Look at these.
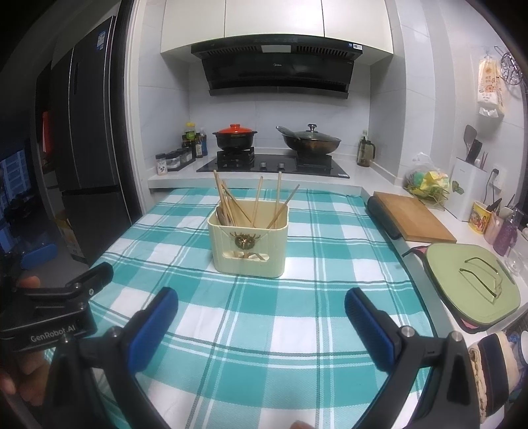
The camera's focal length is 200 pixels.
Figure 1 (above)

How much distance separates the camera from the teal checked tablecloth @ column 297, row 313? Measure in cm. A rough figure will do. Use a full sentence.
The camera's distance to the teal checked tablecloth @ column 297, row 313 comes out to 35 cm.

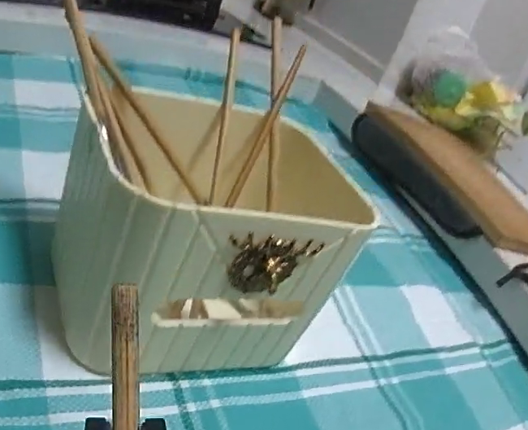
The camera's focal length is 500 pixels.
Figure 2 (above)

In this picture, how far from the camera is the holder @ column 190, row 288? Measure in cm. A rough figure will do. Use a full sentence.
Judging by eye, the holder @ column 190, row 288 is 24 cm from the camera.

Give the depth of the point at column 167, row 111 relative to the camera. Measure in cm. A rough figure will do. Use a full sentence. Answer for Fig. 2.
The point at column 167, row 111 is at a depth of 32 cm.

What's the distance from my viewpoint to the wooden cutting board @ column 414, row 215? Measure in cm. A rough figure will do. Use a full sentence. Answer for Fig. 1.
The wooden cutting board @ column 414, row 215 lies at roughly 52 cm from the camera.

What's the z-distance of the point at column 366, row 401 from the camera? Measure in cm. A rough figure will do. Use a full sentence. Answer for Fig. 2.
The camera sees the point at column 366, row 401 at a depth of 35 cm.

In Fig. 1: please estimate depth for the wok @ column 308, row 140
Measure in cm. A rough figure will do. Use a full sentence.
The camera sees the wok @ column 308, row 140 at a depth of 89 cm.

